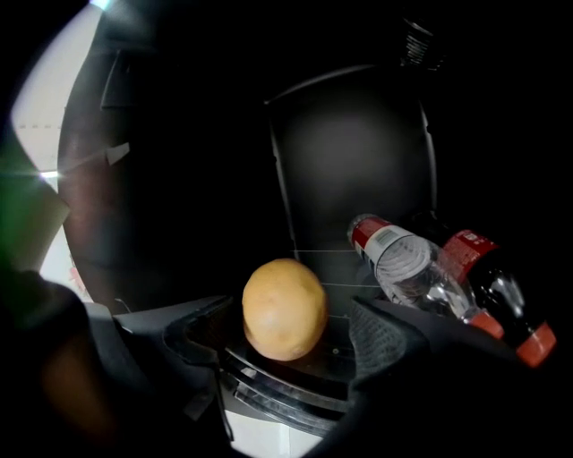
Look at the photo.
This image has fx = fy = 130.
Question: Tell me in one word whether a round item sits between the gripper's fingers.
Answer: yes

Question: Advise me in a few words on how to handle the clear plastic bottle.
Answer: grip lightly to avoid crushing it

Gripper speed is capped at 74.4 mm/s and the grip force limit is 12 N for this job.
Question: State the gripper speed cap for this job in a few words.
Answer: 74.4 mm/s

Question: Verify: the surface at column 386, row 235 has smaller depth from the camera than the yellow fruit at pixel column 284, row 309.
Answer: no

Question: how far is it the surface at column 316, row 141 to the yellow fruit at pixel column 284, row 309
Answer in inches.
Answer: 10.7

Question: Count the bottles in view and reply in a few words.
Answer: two bottles

